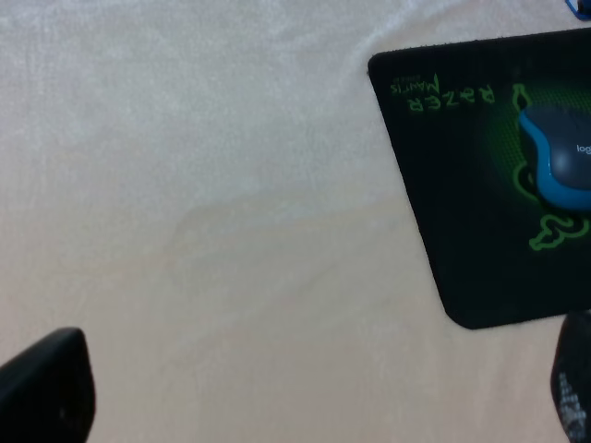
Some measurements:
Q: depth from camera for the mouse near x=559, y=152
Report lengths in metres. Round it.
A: 0.39 m.
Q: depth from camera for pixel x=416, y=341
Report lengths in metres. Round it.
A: 0.35 m.
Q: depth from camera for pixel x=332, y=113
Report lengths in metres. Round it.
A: 0.45 m.
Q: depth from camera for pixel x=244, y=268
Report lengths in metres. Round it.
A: 0.38 m.
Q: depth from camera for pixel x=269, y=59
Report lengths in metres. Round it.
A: 0.47 m.
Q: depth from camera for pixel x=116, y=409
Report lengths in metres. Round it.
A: 0.10 m.
